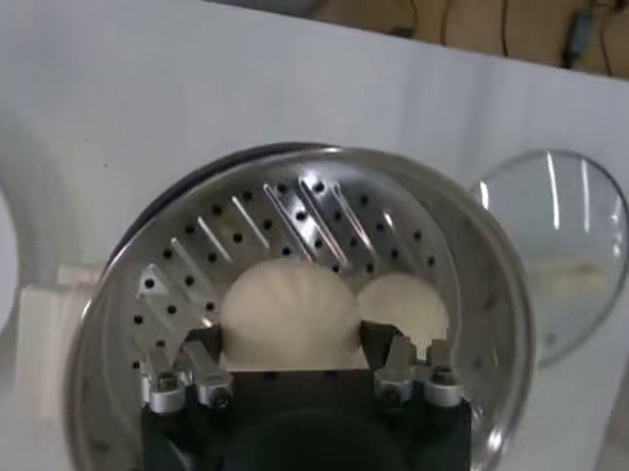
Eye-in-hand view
more distant of the spot at column 10, row 303 / the bun near column 291, row 314:
The spot at column 10, row 303.
true distance the spot at column 327, row 311 to the bun near column 291, row 314:
2 centimetres.
distance to the spot at column 422, row 36 minus distance to the spot at column 69, row 149:
76 centimetres.
